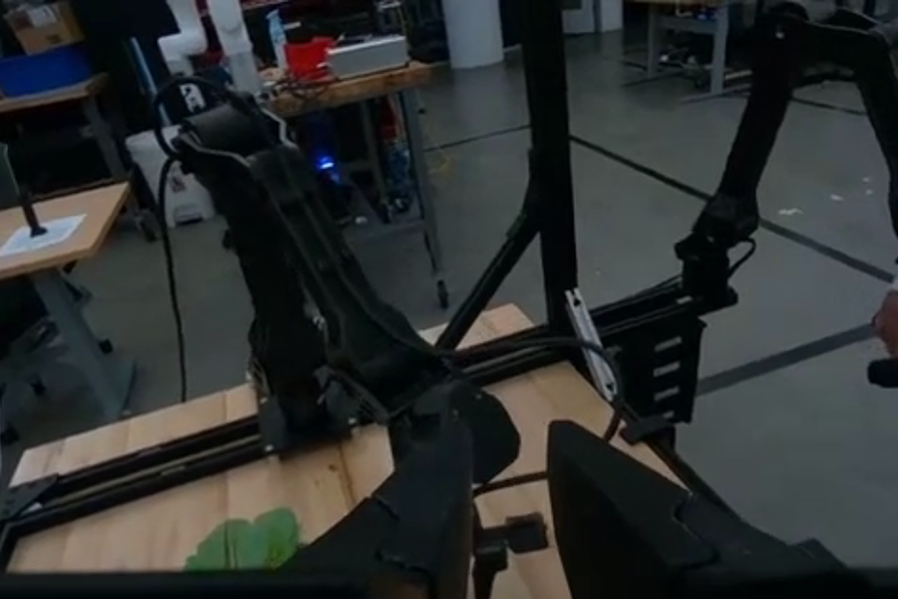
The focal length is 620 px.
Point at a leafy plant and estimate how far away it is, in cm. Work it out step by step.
Position in the image: (256, 543)
Endpoints: (202, 543), (298, 536)
Size in the image = sqrt((298 - 202)**2 + (543 - 536)**2) = 96 px
Physical size ~ 7.5 cm
Distance from the camera = focal length * physical size / size in the image = 620 * 7.5 / 96 = 48.4 cm
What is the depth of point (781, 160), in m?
4.26
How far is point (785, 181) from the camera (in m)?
3.95
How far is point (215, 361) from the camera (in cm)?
289.9
